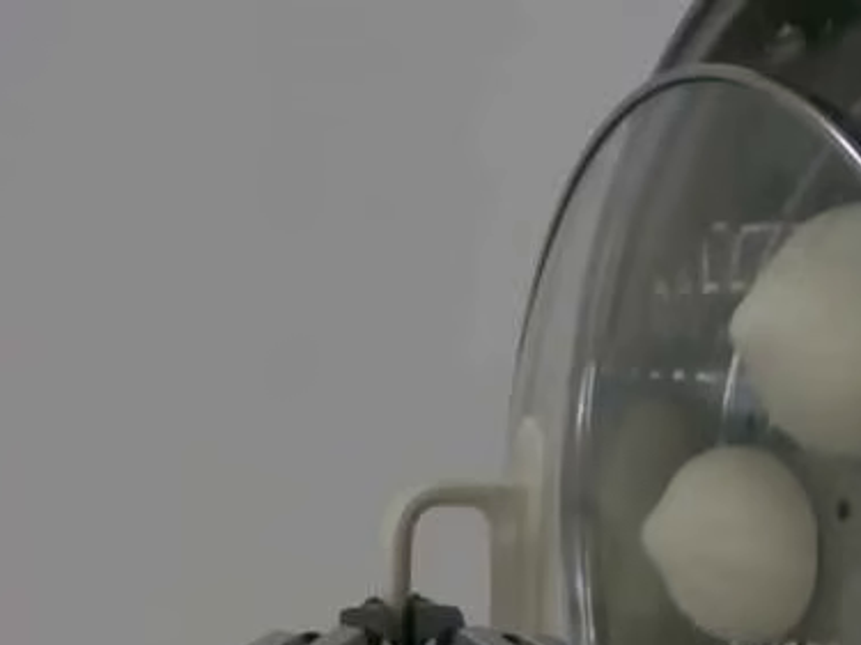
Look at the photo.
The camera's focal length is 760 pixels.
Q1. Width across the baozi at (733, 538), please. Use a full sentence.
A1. Side to side, the width of the baozi at (733, 538) is about 2.6in.

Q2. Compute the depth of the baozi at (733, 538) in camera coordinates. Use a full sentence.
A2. The depth of the baozi at (733, 538) is 10.6in.

